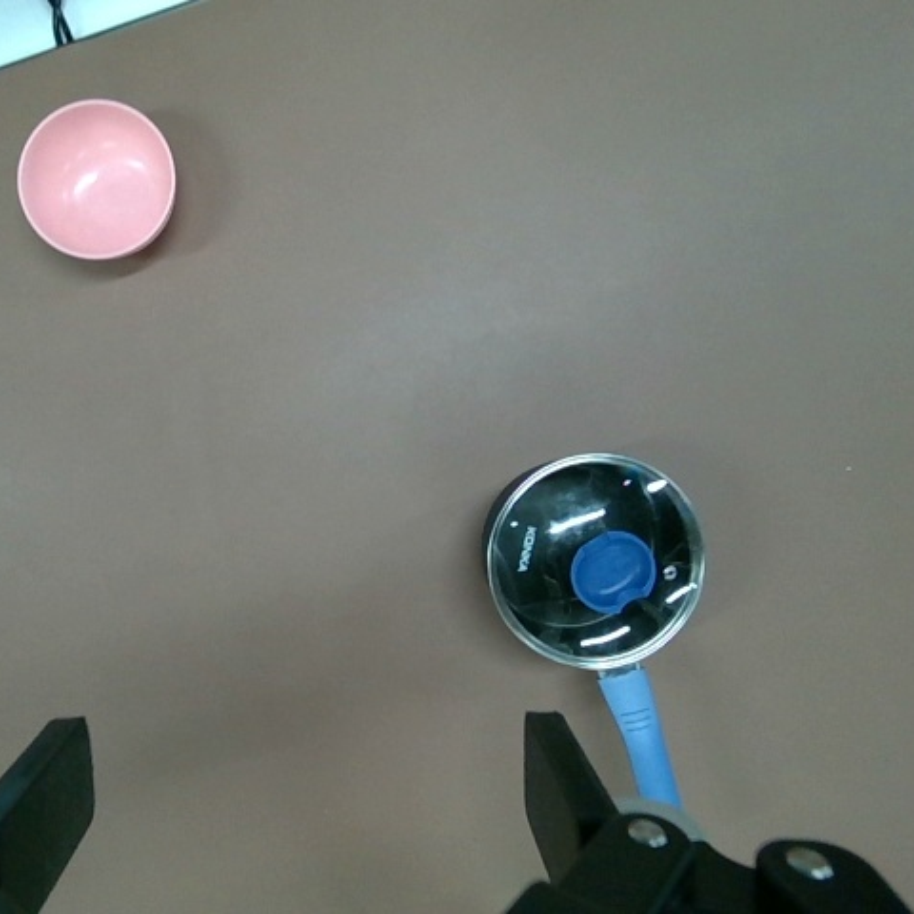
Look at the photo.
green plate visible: no
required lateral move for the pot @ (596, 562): right
